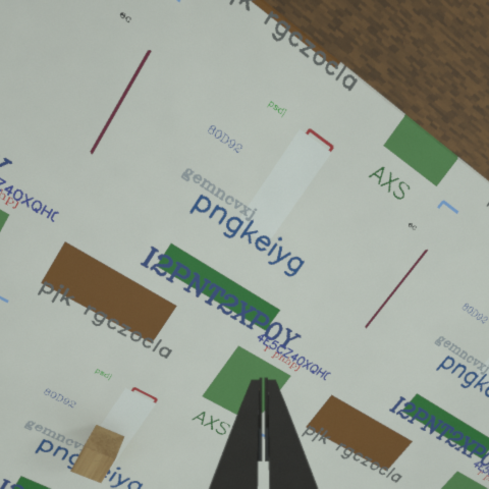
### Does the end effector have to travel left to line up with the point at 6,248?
Yes.

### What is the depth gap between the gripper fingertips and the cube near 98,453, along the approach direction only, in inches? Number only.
4.1

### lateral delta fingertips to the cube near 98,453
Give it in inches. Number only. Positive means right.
-4.5

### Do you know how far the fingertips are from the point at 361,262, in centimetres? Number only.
14.9

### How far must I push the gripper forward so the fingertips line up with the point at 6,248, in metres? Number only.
0.118

